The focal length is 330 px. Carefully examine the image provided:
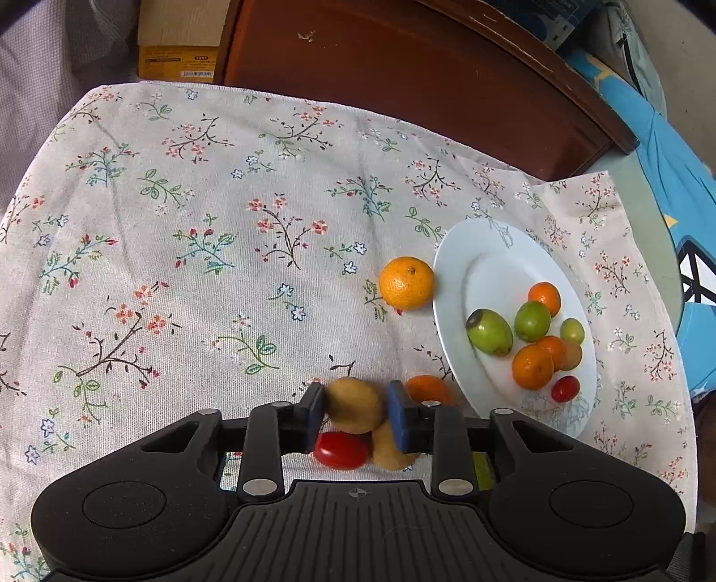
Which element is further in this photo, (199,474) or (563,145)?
(563,145)

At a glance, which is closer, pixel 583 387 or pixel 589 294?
pixel 583 387

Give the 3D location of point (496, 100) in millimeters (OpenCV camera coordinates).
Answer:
(139, -213, 271)

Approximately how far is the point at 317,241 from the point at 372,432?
0.397ft

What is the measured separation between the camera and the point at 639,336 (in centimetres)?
27.8

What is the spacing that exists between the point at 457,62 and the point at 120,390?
351 mm

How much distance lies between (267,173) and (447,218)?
0.15 m

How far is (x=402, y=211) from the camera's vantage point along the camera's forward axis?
0.839ft

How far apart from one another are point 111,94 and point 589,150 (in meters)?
0.52

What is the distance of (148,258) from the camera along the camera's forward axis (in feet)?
0.53

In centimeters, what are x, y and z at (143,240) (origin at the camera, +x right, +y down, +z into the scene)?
(-12.6, -4.0, 16.3)

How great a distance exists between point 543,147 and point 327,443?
1.285ft

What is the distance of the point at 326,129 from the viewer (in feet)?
0.84

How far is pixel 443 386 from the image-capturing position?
0.17m

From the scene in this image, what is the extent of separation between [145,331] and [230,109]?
0.644 ft

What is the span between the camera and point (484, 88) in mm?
259

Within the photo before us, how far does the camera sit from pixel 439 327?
202mm

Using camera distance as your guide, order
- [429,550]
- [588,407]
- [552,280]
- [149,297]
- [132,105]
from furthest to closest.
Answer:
[552,280] → [588,407] → [132,105] → [149,297] → [429,550]

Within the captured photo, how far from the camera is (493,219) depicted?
27.9 centimetres

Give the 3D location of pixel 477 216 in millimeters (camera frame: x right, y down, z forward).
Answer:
(112, -87, 293)

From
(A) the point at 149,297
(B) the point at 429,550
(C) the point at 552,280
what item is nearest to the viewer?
(B) the point at 429,550

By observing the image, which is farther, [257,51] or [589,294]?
[589,294]

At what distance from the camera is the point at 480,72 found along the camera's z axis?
0.24 meters
